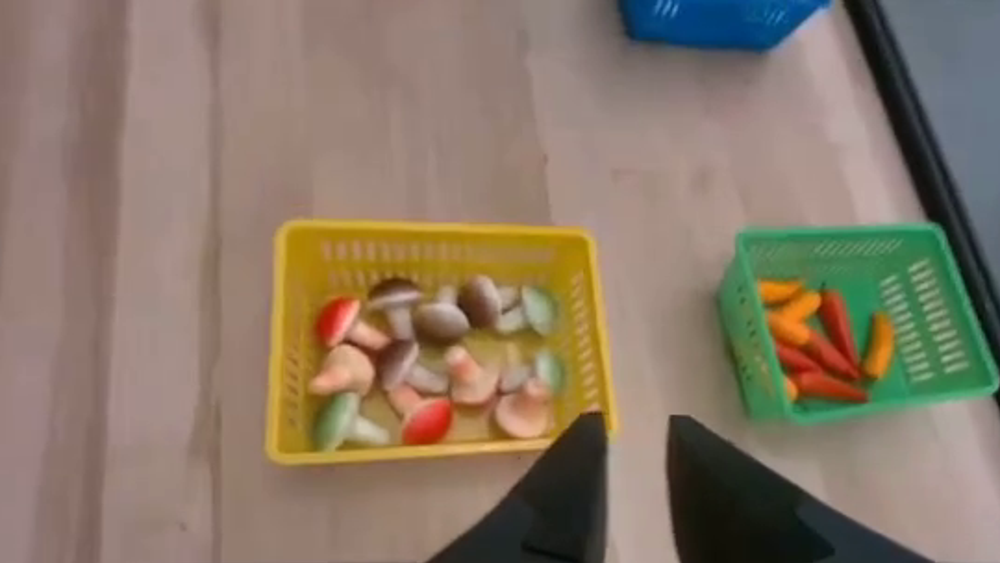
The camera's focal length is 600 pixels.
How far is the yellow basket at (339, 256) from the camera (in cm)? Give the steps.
Actual span ≈ 15.0 cm
Edges: (271, 342), (606, 342)
Span in the image = 606 − 271 = 335 px
Depth = focal length × actual span ÷ span in the image = 600 × 15.0 ÷ 335 = 26.9 cm
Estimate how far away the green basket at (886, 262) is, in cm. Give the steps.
Actual span ≈ 15.2 cm
Edges: (727, 334), (966, 297)
Span in the image = √((966 − 727)² + (334 − 297)²) = 242 px
Depth = focal length × actual span ÷ span in the image = 600 × 15.2 ÷ 242 = 37.7 cm
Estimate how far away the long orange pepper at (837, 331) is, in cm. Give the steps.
Actual span ≈ 4.8 cm
Edges: (826, 288), (846, 360)
Span in the image = √((846 − 826)² + (360 − 288)²) = 75 px
Depth = focal length × actual span ÷ span in the image = 600 × 4.8 ÷ 75 = 38.4 cm
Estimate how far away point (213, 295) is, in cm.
30.8
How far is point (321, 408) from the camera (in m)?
0.284
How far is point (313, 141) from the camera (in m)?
0.350
